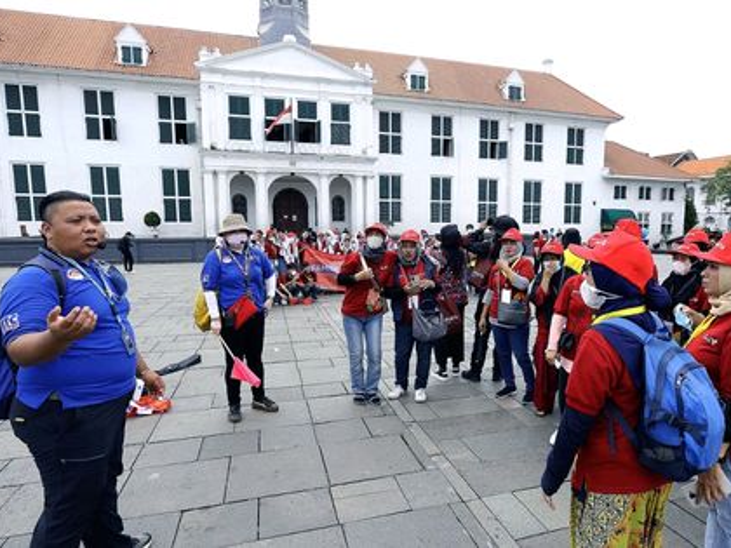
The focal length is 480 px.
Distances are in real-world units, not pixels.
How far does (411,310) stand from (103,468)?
3234mm

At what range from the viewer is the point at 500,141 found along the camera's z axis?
27.6 m

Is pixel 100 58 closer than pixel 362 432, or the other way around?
pixel 362 432

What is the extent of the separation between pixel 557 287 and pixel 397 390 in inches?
83.3

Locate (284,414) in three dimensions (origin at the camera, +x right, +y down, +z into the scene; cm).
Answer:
(-81, 146, 508)

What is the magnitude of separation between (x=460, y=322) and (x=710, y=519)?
3.62 meters

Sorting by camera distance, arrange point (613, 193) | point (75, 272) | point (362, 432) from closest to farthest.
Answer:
point (75, 272)
point (362, 432)
point (613, 193)

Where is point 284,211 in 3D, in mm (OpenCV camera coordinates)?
(-4275, -3418, 26798)

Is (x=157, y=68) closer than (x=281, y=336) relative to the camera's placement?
No

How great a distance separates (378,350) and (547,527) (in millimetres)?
2585

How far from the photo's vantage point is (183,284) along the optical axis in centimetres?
1559

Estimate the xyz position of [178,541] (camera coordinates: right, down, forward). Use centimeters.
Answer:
(-114, 166, 312)

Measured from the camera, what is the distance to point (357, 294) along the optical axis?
510 cm

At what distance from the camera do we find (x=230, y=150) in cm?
2330

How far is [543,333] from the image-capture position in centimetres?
488

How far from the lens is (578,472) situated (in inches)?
78.0

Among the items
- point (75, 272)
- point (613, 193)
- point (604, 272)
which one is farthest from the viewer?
point (613, 193)

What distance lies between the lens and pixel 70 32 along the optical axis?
2563 centimetres

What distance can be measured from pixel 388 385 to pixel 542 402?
1895mm

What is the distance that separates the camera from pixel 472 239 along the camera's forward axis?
6871 millimetres

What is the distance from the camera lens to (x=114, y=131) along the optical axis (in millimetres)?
24001

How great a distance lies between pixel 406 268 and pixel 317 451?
2.05 meters

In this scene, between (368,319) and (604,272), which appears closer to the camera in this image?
(604,272)
